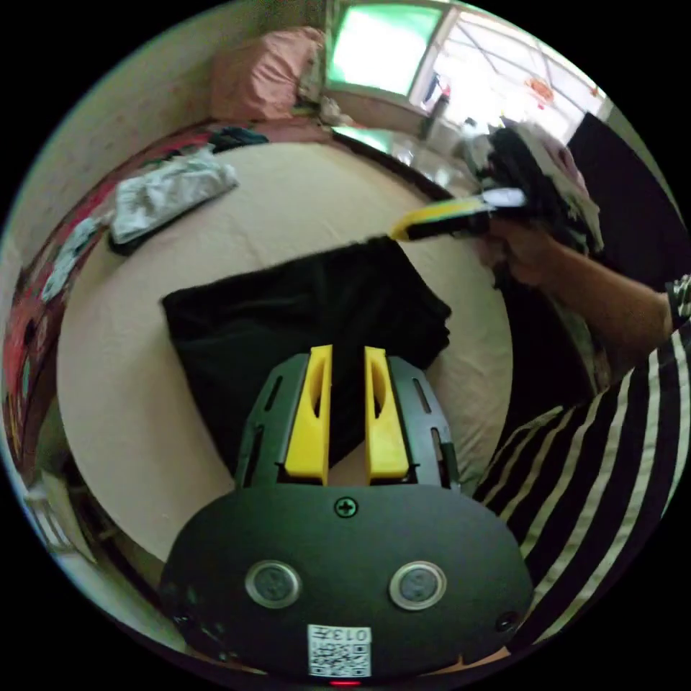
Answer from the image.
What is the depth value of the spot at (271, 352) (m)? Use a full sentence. The range from the camera to the spot at (271, 352) is 0.259m.
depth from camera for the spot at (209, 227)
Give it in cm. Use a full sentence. From the viewpoint of this photo, the spot at (209, 227) is 32.7cm away.
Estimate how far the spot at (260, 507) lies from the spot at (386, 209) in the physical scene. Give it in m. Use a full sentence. The distance of the spot at (386, 209) from the spot at (260, 507) is about 0.585m.
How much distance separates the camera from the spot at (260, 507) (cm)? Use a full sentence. From the viewpoint of this photo, the spot at (260, 507) is 4.4cm away.
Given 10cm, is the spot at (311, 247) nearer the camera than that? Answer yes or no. no
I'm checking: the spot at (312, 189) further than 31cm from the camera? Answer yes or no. yes
